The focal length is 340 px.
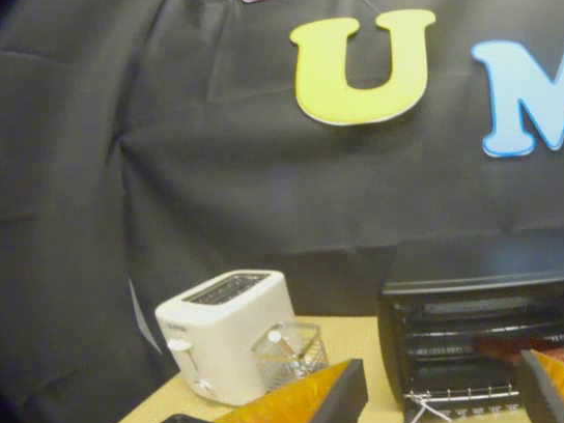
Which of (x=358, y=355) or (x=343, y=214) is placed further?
(x=343, y=214)

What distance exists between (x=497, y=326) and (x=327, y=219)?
0.42 metres

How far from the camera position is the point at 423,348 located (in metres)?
0.41

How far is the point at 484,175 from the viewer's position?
58.1 centimetres

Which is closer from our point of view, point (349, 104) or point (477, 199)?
point (477, 199)

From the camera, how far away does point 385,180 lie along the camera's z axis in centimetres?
66.3

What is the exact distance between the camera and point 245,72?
778 millimetres

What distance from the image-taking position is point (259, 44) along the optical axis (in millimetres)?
777

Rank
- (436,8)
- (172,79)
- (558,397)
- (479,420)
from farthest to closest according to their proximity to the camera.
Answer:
1. (172,79)
2. (436,8)
3. (479,420)
4. (558,397)

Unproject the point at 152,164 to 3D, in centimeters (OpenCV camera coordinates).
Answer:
(-36.5, -13.4, 84.9)

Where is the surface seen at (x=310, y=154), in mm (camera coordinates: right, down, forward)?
(58, -137, 711)

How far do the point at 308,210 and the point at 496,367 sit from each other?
0.51 m

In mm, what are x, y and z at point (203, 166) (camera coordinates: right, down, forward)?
(-200, -119, 802)

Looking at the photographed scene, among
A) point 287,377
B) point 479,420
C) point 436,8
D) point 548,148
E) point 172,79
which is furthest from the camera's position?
point 172,79

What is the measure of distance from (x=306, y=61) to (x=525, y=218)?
0.65 m

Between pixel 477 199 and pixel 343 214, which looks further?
pixel 343 214

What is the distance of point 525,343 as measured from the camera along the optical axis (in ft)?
1.12

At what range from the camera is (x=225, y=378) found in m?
0.42

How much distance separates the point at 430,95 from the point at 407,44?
162mm

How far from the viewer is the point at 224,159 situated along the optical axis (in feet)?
2.57

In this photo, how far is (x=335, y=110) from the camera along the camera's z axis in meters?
0.69

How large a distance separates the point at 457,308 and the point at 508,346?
14.7 centimetres

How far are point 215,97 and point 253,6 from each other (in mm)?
339
